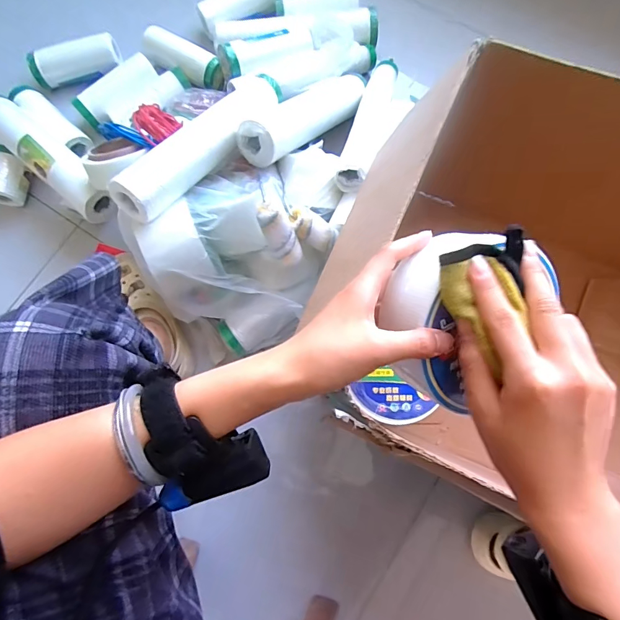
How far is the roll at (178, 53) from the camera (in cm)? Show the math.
Opposite edges: (142, 36), (223, 82)
Physical span ~ 18.8 cm
Apparent span = sqrt((223 - 142)**2 + (82 - 36)**2) = 93 px
Focal length ~ 410 px
Distance = focal length * physical span / apparent span = 410 * 18.8 / 93 = 82.9 cm
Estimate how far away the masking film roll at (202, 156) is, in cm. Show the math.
Opposite edges: (119, 209), (276, 88)
Physical span ~ 29.9 cm
Apparent span = sqrt((276 - 119)**2 + (209 - 88)**2) = 198 px
Distance = focal length * physical span / apparent span = 410 * 29.9 / 198 = 61.9 cm
